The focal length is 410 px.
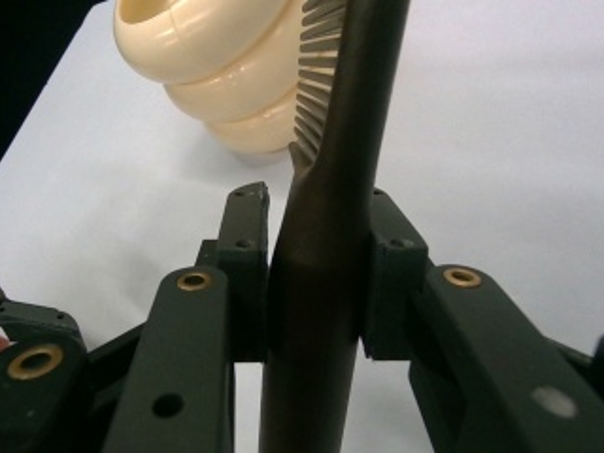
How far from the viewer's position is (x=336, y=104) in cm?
7.6

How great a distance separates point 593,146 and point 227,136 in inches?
6.66

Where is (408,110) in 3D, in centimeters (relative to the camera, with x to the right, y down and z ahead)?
(5.4, -5.9, 21.2)

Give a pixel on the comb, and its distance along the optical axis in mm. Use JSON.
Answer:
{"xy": [338, 189], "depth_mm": 78}

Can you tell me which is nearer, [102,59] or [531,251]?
[531,251]

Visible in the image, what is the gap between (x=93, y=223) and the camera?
311 mm

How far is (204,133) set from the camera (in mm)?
288

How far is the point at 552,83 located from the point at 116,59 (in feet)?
1.300

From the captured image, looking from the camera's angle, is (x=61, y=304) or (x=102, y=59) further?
(x=102, y=59)

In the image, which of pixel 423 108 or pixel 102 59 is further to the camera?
pixel 102 59

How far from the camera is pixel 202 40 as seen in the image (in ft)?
0.554

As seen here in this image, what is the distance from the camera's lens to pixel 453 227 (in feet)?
0.579

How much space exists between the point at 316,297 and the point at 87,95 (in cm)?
42.8

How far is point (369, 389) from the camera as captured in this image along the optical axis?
0.165 m

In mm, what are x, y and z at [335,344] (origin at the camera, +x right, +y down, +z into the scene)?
(7, 24, 84)

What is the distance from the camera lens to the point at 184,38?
0.551 feet

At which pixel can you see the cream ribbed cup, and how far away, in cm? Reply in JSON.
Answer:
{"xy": [216, 67], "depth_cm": 18.0}

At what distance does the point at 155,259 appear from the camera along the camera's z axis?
0.258 metres

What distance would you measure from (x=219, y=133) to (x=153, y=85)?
0.162 metres
